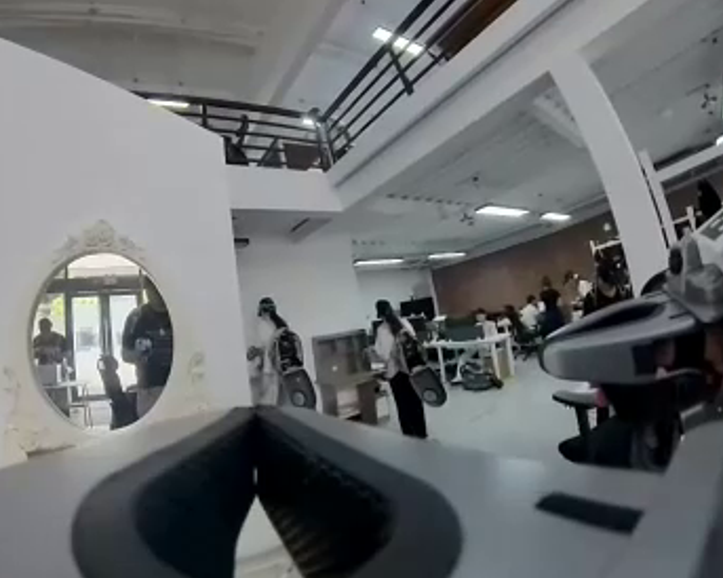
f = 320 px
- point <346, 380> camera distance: 4.21 m
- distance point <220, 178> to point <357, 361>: 3.66 m
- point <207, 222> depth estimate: 1.03 m
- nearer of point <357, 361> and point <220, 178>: point <220, 178>
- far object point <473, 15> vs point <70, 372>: point <473, 15>
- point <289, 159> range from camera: 3.40 m
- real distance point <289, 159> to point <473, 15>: 2.42 m
